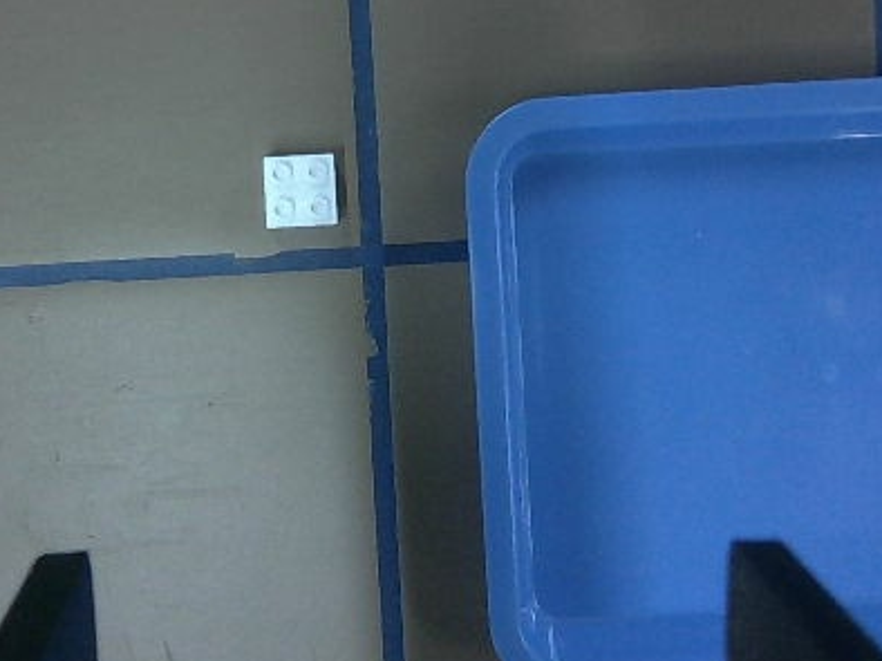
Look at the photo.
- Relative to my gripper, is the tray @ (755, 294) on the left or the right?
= right
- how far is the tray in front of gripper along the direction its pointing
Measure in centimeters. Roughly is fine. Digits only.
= 32
